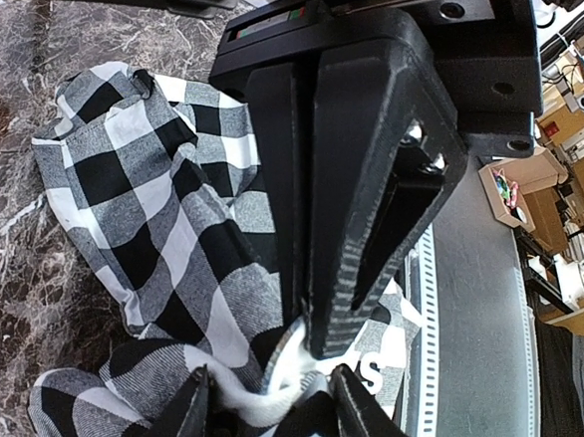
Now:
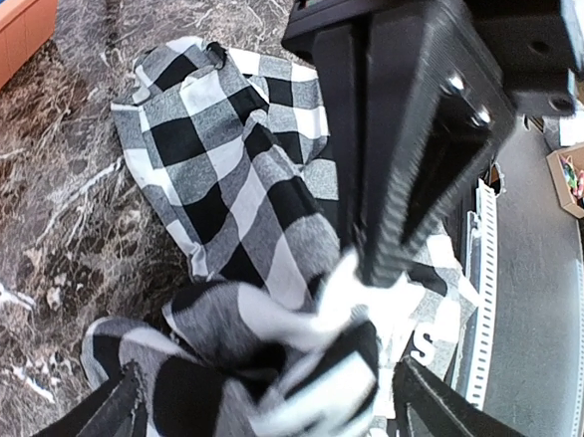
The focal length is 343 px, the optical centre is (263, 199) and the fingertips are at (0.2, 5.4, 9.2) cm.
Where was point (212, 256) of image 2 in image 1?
[146, 303]
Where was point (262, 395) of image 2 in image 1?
out of view
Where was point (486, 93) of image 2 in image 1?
[443, 138]
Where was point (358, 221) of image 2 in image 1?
[304, 293]
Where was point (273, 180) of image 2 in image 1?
[204, 225]
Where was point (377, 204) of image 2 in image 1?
[326, 276]
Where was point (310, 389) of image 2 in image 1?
out of view
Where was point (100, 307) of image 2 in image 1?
[29, 359]
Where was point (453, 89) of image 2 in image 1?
[411, 139]
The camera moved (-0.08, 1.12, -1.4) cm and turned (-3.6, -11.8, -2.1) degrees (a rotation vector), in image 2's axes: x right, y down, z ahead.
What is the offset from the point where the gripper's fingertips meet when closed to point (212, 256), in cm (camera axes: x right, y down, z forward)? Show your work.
In image 1: (146, 303)
Lens distortion: too large to triangulate
Depth ≈ 25.4 cm
Right of the camera = (x − centre x) × depth ÷ focal length = (212 − 263) × 25.4 ÷ 343 = -3.8 cm
Down from the camera = (y − centre y) × depth ÷ focal length = (256 − 199) × 25.4 ÷ 343 = 4.2 cm
Offset = (right, down, depth) − fingertips = (-3.8, 4.2, 25.4) − (0.2, 5.4, 9.2) = (-4.0, -1.2, 16.2) cm
If I closed now, would that point be between the fingertips? no
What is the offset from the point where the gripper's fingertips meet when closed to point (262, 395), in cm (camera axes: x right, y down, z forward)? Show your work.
In image 1: out of view, so can't triangulate
Depth ≈ 8.7 cm
Right of the camera ≈ 0.0 cm
Down from the camera ≈ 5.6 cm
Offset = (right, down, depth) − fingertips = (0.0, 5.6, 8.7) − (0.2, 5.4, 9.2) = (-0.2, 0.2, -0.5) cm
If I closed now, would that point be between the fingertips? yes
